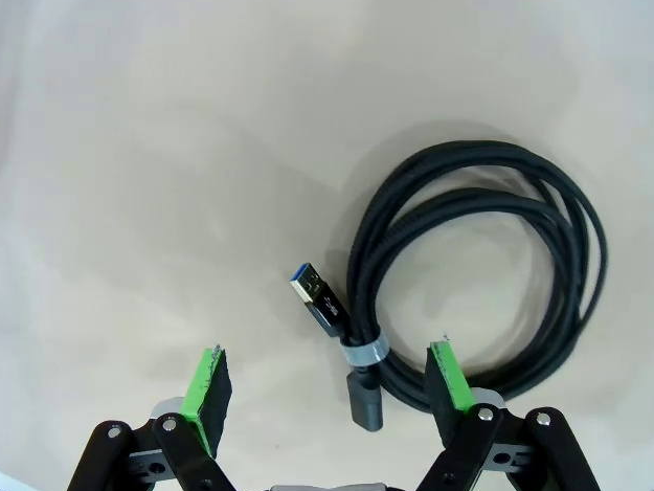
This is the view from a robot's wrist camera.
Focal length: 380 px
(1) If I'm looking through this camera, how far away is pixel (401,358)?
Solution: 7.3 in
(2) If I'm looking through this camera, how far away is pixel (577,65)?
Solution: 5.8 in
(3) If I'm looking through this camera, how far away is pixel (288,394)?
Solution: 7.4 in
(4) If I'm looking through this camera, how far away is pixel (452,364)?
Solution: 4.7 in
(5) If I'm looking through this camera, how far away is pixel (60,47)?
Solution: 5.2 in
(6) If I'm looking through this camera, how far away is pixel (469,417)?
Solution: 3.7 in
